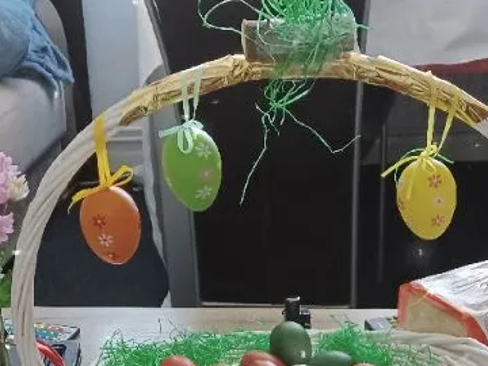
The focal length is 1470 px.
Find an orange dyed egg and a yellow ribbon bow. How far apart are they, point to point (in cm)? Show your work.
Orange dyed egg: at (111, 225), depth: about 104.5 cm
Yellow ribbon bow: at (427, 149), depth: about 103.7 cm
Gap across the image: about 23.0 cm
Depth gap = 104.5 - 103.7 = 0.8 cm
Straight-line distance = sqrt(gap across the image^2 + depth gap^2) = sqrt(23.0^2 + 0.8^2) = 23.0 cm
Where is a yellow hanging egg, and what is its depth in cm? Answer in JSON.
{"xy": [427, 197], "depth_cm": 104.9}
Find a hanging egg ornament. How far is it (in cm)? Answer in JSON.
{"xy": [193, 166], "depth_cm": 102.3}
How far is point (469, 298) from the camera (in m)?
1.332
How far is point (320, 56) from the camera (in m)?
0.985
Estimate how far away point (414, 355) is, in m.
1.249
